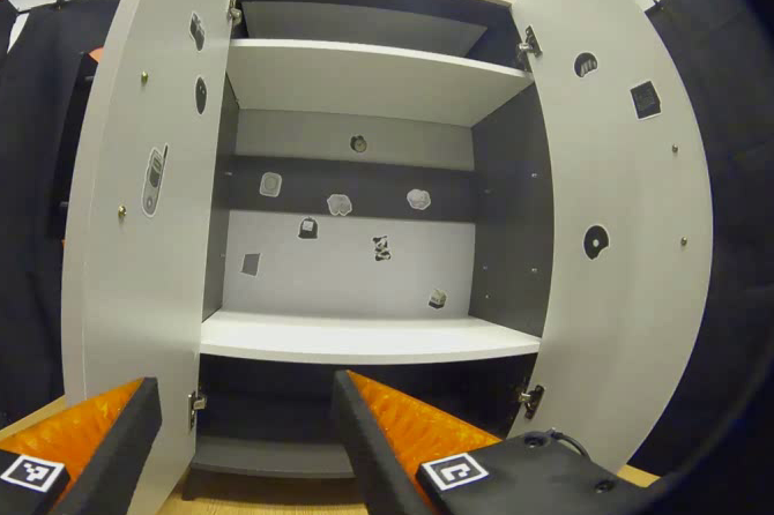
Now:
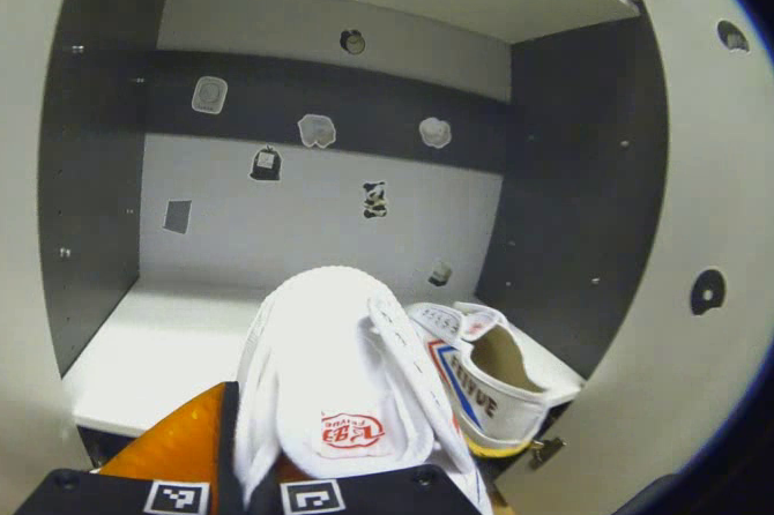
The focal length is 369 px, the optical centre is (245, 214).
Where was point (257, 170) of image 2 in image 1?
[302, 232]
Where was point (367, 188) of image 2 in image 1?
[376, 240]
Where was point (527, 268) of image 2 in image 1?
[495, 280]
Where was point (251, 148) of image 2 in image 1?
[298, 218]
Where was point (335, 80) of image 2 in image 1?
[349, 170]
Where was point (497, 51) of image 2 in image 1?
[461, 134]
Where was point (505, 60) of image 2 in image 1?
[468, 140]
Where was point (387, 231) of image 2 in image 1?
[393, 269]
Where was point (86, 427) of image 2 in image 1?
[203, 359]
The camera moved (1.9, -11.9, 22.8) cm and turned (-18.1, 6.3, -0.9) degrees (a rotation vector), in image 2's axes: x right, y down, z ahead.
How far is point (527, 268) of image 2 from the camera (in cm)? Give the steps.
In image 1: (495, 280)
Lens distortion: too large to triangulate
Estimated depth: about 37.0 cm
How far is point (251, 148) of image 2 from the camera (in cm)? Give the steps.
In image 1: (298, 218)
Lens distortion: too large to triangulate
Estimated depth: about 43.3 cm
